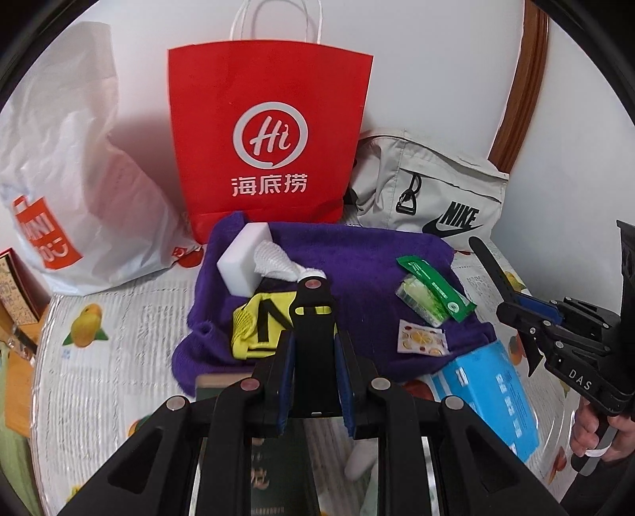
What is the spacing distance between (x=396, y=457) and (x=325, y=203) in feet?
1.072

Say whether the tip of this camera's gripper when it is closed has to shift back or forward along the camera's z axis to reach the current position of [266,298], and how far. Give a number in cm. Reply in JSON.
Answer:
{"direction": "forward", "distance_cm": 12.6}

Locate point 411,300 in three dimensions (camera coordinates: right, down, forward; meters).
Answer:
(0.126, 0.032, 0.294)

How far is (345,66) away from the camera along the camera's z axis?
0.195 metres

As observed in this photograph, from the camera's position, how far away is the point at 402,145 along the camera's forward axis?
0.975 feet

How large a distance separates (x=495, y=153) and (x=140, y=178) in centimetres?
77.6

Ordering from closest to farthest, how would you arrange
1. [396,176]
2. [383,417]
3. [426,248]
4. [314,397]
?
[383,417] < [314,397] < [396,176] < [426,248]

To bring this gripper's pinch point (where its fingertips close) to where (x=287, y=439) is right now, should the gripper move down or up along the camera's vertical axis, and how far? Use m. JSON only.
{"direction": "down", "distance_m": 0.077}

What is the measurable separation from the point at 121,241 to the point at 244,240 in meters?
0.146

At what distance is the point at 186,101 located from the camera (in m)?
0.179

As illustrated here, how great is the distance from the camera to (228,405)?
6.7 cm

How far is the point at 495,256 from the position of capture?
442 millimetres

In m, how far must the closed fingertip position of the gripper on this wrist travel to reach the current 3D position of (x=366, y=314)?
0.170

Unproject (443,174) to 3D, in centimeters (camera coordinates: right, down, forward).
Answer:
(20.3, -15.8, 31.8)

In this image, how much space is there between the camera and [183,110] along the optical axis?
0.613ft

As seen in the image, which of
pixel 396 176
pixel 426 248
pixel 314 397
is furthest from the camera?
pixel 426 248

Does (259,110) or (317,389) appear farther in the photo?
(259,110)

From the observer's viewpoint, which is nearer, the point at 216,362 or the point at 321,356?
the point at 321,356

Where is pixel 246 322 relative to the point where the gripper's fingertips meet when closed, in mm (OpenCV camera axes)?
(-64, 10, 96)

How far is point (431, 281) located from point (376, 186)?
0.162 m

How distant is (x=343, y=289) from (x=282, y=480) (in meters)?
0.231

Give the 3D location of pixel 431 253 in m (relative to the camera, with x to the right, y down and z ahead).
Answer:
(0.187, -0.035, 0.353)

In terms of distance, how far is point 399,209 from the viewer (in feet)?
1.115

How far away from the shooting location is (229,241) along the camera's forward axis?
0.971ft

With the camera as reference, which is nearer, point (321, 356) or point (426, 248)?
point (321, 356)

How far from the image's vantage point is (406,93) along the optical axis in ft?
1.102

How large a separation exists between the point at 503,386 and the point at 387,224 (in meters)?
0.280
